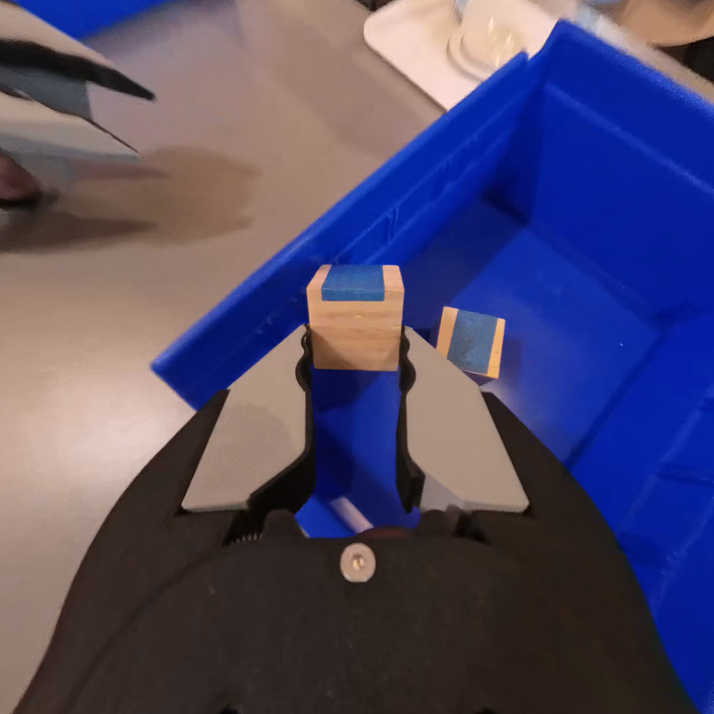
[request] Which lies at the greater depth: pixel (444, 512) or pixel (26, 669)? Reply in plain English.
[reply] Between pixel (444, 512) and pixel (26, 669), the more distant from the lens is pixel (26, 669).
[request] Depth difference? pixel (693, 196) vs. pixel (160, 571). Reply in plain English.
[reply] Behind pixel (160, 571), at a greater camera distance, sits pixel (693, 196), by 4.9 in.
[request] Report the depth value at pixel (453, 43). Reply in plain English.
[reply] From the lens, pixel (453, 43) is about 11.5 in away.
